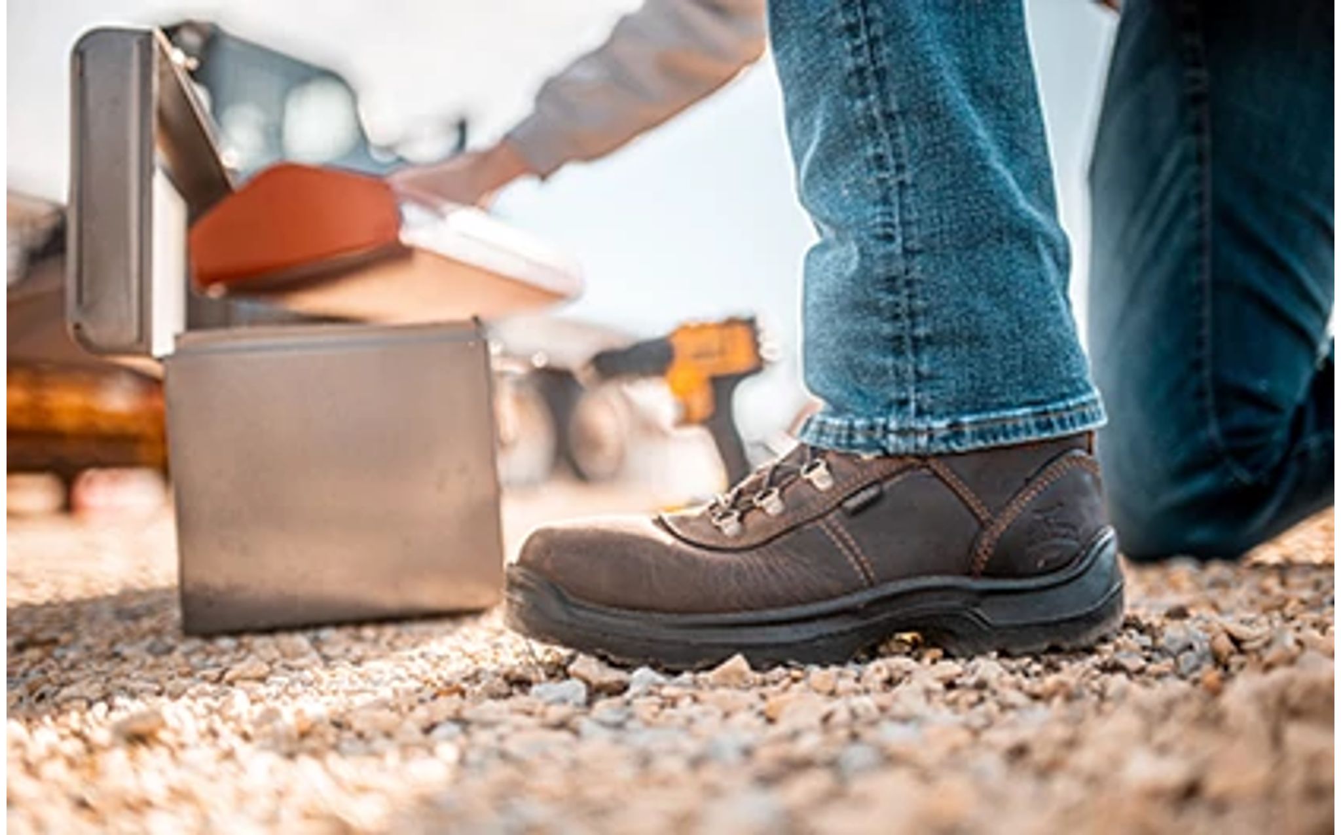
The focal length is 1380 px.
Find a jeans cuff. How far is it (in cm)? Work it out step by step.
Location: (951, 429)
Opposite edges: (801, 437), (1106, 418)
Apparent span = √((1106 - 801)² + (437 - 418)²) = 306 px
Physical span ≈ 14.9 cm
Distance from the camera = focal length · physical span / apparent span = 1380 · 14.9 / 306 = 67.2 cm
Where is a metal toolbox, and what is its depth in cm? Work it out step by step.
Location: (275, 388)
Opposite edges: (71, 71), (425, 613)
Apparent span = √((425 - 71)² + (613 - 71)²) = 647 px
Physical span ≈ 42.6 cm
Distance from the camera = focal length · physical span / apparent span = 1380 · 42.6 / 647 = 90.9 cm
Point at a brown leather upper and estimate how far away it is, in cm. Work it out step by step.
Location: (841, 532)
Opposite edges: (523, 564), (1099, 496)
Apparent span = √((1099 - 523)² + (564 - 496)²) = 580 px
Physical span ≈ 28.7 cm
Distance from the camera = focal length · physical span / apparent span = 1380 · 28.7 / 580 = 68.3 cm
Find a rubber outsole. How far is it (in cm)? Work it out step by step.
Location: (844, 619)
Opposite edges: (511, 625), (1118, 603)
Apparent span = √((1118 - 511)² + (625 - 603)²) = 607 px
Physical span ≈ 30.1 cm
Distance from the camera = focal length · physical span / apparent span = 1380 · 30.1 / 607 = 68.4 cm
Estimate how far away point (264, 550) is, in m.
0.907
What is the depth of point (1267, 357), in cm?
101.5
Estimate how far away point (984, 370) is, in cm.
65.9
